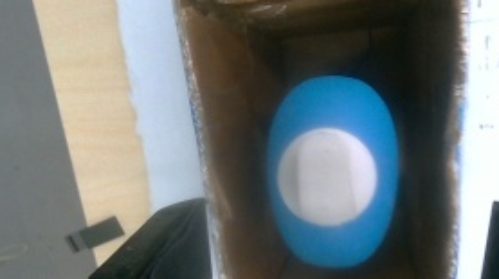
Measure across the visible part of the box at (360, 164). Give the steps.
Actual size ≈ 10.0 cm
Opposite edges: (202, 164), (456, 164)
Size in pixels = 456 - 202 = 254 px
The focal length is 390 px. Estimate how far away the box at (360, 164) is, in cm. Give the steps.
Distance = focal length × actual size / size in pixels = 390 × 10.0 / 254 = 15.4 cm
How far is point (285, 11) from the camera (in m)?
0.20
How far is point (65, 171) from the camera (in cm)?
104.9
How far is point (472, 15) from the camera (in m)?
0.28
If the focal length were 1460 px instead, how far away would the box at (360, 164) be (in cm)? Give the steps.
Distance = focal length × actual size / size in pixels = 1460 × 10.0 / 254 = 57.5 cm
